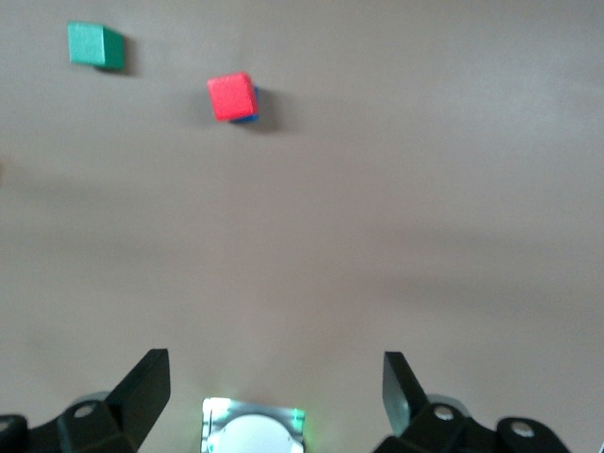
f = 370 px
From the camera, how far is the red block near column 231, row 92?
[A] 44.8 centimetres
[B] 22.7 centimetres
A
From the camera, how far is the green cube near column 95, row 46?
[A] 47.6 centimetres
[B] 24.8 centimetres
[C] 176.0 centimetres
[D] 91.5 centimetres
A
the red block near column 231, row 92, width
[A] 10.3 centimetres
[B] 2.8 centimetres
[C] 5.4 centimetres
C
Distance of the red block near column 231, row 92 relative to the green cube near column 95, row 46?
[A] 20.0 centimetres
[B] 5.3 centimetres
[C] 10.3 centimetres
A
